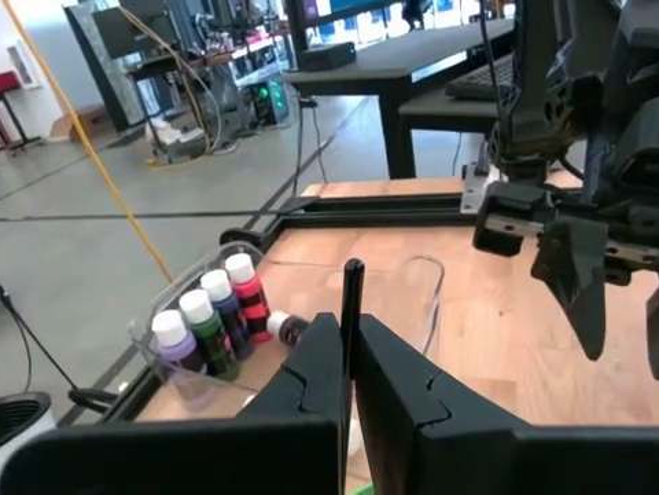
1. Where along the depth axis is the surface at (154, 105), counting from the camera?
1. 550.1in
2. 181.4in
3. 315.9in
2. 181.4in
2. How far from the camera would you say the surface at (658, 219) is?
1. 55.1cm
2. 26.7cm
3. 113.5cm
2. 26.7cm
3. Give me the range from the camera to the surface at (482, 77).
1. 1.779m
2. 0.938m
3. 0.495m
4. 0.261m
2. 0.938m
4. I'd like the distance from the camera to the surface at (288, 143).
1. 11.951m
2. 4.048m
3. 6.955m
2. 4.048m
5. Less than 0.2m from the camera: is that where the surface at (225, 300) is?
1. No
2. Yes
1. No
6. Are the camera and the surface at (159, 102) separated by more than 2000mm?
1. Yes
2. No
1. Yes
